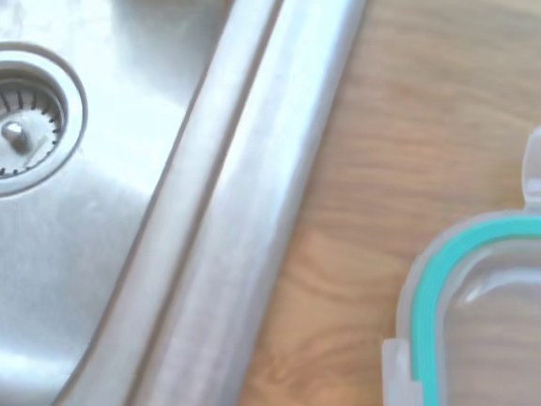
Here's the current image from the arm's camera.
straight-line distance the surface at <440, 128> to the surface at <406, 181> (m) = 0.024
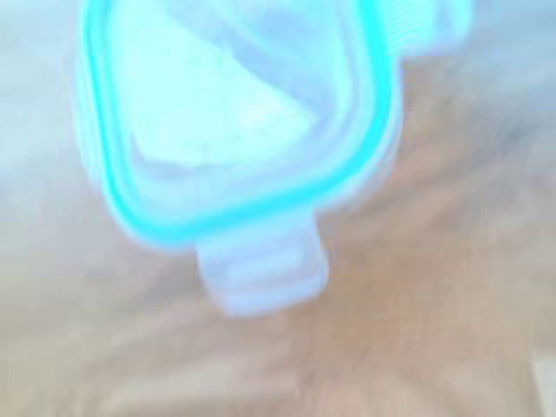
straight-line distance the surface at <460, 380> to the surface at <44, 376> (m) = 0.230
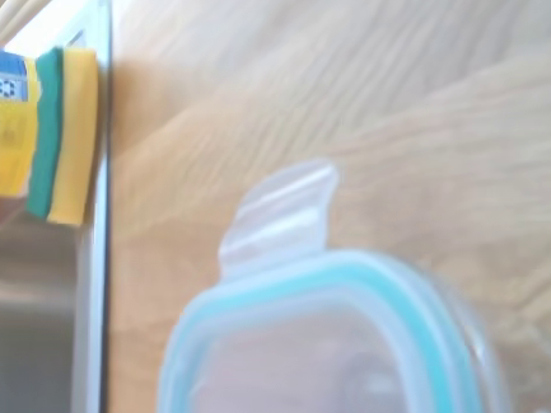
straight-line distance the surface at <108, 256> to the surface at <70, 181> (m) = 0.050
